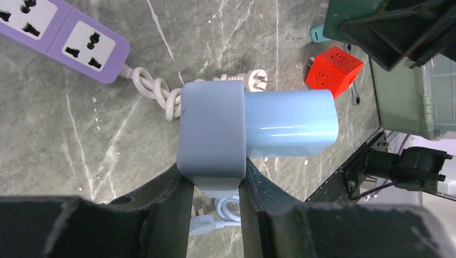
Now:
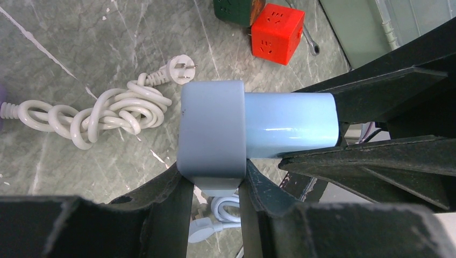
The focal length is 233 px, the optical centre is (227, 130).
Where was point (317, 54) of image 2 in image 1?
[357, 104]
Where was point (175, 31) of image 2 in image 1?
[255, 49]
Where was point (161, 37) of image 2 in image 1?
[244, 50]
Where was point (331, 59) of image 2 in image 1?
[366, 113]
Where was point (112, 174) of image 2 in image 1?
[173, 150]
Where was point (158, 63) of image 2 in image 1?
[236, 70]
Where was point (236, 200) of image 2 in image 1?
hidden
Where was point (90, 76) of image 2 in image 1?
[184, 62]
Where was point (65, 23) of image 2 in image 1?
[182, 16]
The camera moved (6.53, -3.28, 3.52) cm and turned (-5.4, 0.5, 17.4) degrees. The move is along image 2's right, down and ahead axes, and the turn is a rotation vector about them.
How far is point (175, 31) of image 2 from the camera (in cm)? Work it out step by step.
In image 1: (255, 49)
Lens distortion: small
Without the rotation = (255, 49) rotated by (5.4, -0.5, -17.4) degrees = (224, 19)
Parallax in x = 224 - 175 = 49 px
Pixels from centre = 224 - 227 = -3 px
Depth = (focal length * move right - pixels from centre * move ahead) / parallax = (233 * 6.53 - (-3) * 3.52) / 49 = (1521.49 - (-10.56)) / 49 = 1532.05 / 49 = 31.3 cm
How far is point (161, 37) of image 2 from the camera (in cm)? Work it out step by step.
In image 1: (244, 50)
Lens distortion: small
Without the rotation = (244, 50) rotated by (5.4, -0.5, -17.4) degrees = (214, 24)
Parallax in x = 214 - 161 = 53 px
Pixels from centre = 214 - 227 = -13 px
Depth = (focal length * move right - pixels from centre * move ahead) / parallax = (233 * 6.53 - (-13) * 3.52) / 53 = (1521.49 - (-45.76)) / 53 = 1567.25 / 53 = 29.6 cm
